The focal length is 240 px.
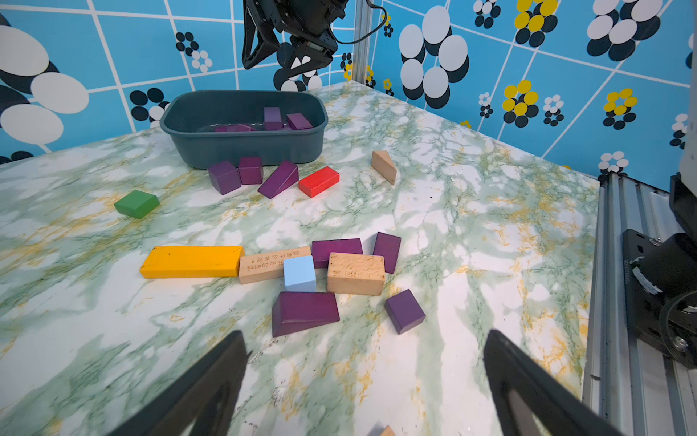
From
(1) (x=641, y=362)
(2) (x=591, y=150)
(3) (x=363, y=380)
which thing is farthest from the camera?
(2) (x=591, y=150)

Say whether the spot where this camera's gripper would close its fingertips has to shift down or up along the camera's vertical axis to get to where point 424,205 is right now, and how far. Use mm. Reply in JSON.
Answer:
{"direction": "up", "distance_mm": 48}

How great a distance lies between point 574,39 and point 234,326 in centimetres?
75.0

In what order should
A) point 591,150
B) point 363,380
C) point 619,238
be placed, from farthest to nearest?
point 591,150 > point 619,238 > point 363,380

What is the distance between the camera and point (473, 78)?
2.099 ft

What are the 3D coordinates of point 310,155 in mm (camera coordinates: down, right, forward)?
(-80, -86, 422)

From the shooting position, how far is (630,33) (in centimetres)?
45.1

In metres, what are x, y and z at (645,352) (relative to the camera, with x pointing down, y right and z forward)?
(0.148, 0.301, 0.258)

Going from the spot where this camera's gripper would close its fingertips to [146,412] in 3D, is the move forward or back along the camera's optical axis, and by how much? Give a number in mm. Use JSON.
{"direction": "back", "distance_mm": 37}

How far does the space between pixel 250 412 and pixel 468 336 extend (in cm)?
20.6

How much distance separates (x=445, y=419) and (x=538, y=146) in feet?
2.087

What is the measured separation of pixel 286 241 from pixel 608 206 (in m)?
0.571

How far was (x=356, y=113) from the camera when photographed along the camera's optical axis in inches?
24.63

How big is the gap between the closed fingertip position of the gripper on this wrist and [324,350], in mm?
155

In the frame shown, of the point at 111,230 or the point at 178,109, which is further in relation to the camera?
the point at 178,109

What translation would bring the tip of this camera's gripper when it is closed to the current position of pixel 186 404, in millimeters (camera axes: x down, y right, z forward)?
(0, -47, -30)

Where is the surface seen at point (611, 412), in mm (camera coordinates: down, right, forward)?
(174, 222, 217)

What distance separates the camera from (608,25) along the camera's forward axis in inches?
18.24

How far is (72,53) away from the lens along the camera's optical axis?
0.361 metres

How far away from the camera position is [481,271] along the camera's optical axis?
1.017 feet

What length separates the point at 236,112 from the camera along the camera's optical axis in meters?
0.477

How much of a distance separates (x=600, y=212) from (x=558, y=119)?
0.243 m

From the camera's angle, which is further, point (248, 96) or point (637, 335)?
point (248, 96)

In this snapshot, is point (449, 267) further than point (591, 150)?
No

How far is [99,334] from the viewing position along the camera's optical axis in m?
0.214

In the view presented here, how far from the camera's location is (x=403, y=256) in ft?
1.033

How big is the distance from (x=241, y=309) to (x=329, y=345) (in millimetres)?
94
